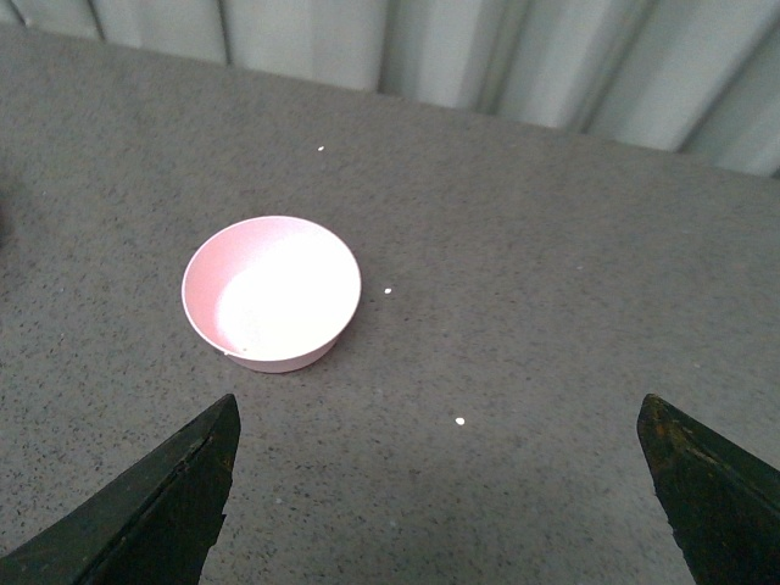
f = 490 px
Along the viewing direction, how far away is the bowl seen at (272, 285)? 384 millimetres.
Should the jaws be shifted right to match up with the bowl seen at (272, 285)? No.
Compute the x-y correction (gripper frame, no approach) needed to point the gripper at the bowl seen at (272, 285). 103 millimetres to the left and 114 millimetres down.
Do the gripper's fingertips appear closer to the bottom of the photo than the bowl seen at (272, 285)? Yes.
